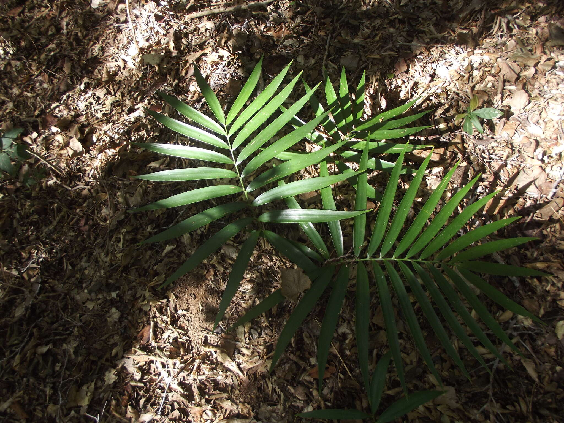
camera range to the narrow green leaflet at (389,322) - 45.7 centimeters
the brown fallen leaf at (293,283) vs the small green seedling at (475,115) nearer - The brown fallen leaf
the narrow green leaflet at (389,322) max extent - 16.6 centimeters
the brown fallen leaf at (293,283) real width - 4.5 centimeters
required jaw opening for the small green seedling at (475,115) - 7.9 centimeters
